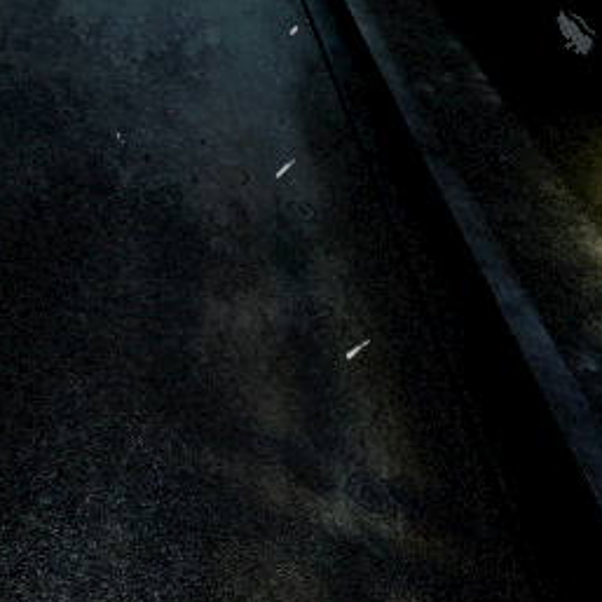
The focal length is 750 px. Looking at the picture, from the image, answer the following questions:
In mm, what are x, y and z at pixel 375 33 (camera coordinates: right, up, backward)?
(793, 3039, -8822)

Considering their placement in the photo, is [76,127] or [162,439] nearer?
[162,439]

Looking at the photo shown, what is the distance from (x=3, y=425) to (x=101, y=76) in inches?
149

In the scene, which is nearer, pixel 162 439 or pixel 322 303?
pixel 162 439

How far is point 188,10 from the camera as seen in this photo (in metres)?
8.00

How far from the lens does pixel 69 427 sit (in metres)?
3.45

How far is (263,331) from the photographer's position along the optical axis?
4.57 metres

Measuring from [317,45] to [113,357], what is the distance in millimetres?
5867

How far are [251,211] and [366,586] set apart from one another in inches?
114

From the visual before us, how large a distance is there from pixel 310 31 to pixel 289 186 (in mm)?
3694

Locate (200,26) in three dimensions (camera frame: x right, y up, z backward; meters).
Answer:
(-1.09, 2.85, -7.79)

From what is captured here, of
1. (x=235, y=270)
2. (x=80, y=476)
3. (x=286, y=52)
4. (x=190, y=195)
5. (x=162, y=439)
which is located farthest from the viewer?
(x=286, y=52)

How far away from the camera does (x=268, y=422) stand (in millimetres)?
4021

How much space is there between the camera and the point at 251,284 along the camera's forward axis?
192 inches

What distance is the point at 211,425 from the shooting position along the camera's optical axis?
151 inches

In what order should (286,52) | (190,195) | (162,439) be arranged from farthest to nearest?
(286,52), (190,195), (162,439)

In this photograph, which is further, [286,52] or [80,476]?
[286,52]

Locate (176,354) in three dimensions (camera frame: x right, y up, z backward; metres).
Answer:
(-0.71, -0.30, -4.11)

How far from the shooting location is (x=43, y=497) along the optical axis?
3.13 metres

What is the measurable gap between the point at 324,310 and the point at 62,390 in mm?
1953

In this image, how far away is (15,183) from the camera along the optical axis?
15.2ft

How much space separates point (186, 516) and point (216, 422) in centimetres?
61

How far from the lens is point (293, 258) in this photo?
5289 mm
